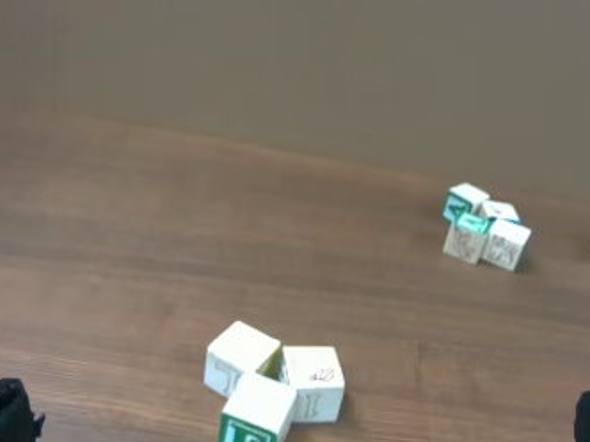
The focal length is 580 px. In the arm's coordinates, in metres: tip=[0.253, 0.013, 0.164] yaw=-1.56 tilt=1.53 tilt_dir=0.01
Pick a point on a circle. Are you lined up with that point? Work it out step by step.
Circle: at (272, 391)
Spot straight below the gripper: below the picture
Error right in the picture ~ 0.004 m
Error up in the picture ~ 0.142 m
Picture right, in the arm's axes = (cos(yaw), sin(yaw)) = (cos(-1.56), sin(-1.56)) = (0.011, -1.000)
Picture up, in the arm's axes = (-sin(yaw), cos(yaw)) = (1.000, 0.011)
Move = error right * picture right + error up * picture up = 0.004 * (0.011, -1.000) + 0.142 * (1.000, 0.011) = (0.142, -0.002) m
Target = tip + move = (0.253, 0.013) + (0.142, -0.002) = (0.395, 0.011) m
Length of the move = sqrt(0.142**2 + (-0.002)**2) = 0.142 m
Lined up (within 0.02 m)? 0.142 >= 0.02, so no
